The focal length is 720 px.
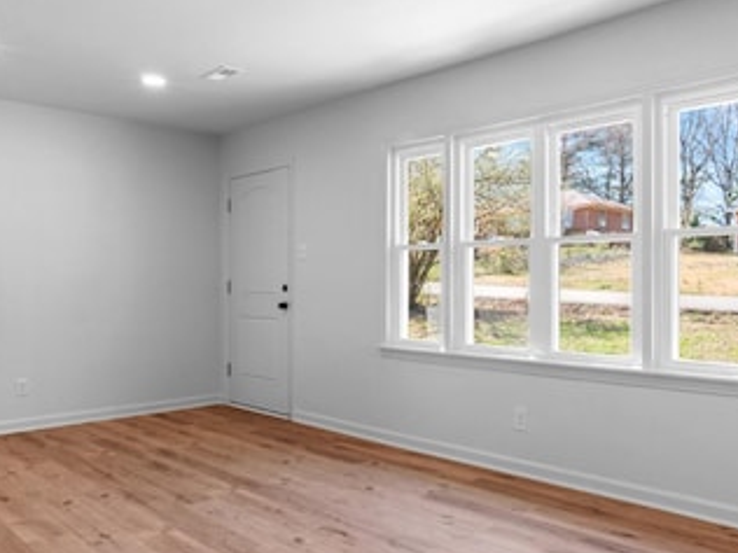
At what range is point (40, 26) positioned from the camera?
3.96m

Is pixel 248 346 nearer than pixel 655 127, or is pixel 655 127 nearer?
pixel 655 127

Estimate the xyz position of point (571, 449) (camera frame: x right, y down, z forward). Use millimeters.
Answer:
(1138, 977, 4047)

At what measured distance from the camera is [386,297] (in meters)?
5.18

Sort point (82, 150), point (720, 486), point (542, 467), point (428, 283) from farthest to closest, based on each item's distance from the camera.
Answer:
point (82, 150) → point (428, 283) → point (542, 467) → point (720, 486)

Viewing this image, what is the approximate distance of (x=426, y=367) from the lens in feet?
16.1

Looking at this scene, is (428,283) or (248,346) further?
(248,346)

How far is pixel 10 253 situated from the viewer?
5.55 meters

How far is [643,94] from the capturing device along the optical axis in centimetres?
378

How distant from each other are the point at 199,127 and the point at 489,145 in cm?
302

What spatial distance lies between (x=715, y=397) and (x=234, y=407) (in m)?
4.32

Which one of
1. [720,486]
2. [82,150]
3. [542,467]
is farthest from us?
[82,150]

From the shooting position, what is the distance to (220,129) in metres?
6.64

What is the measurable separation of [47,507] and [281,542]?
1.36 meters

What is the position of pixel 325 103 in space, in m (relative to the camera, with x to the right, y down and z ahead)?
(-0.35, -1.37, 5.71)

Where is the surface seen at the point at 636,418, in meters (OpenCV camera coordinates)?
(1.40, 0.75, 3.77)

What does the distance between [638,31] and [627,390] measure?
1.90m

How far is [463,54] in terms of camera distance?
449cm

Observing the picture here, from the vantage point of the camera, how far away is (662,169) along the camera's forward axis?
12.3 feet

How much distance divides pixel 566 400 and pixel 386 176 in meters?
2.07

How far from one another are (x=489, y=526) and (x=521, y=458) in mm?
947

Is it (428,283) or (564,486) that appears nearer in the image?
(564,486)

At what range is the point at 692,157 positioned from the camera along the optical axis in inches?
146
